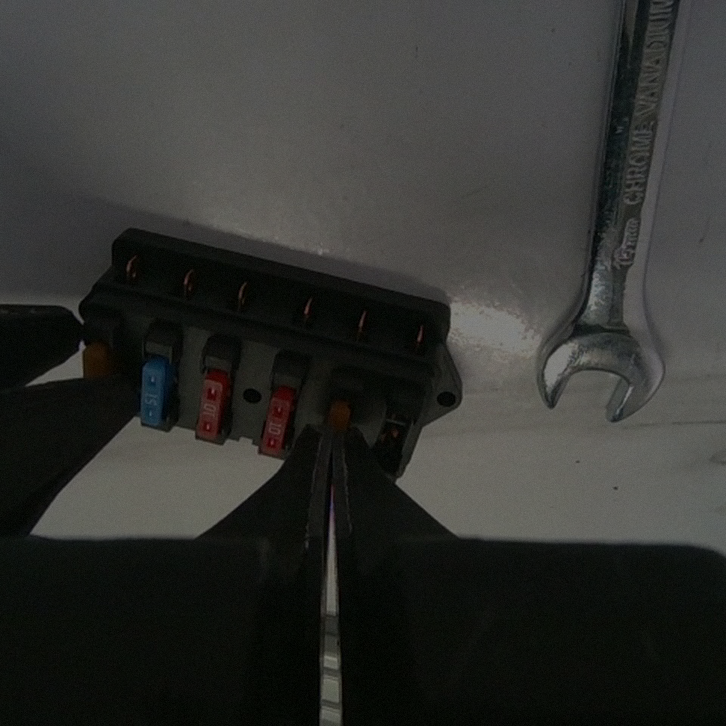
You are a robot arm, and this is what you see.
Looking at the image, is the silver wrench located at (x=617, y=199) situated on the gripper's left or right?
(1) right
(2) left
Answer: 1
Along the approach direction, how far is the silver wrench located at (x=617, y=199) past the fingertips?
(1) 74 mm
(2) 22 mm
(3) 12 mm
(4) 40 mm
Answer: 4
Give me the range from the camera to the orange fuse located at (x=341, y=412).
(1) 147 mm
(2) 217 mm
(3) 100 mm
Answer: 1
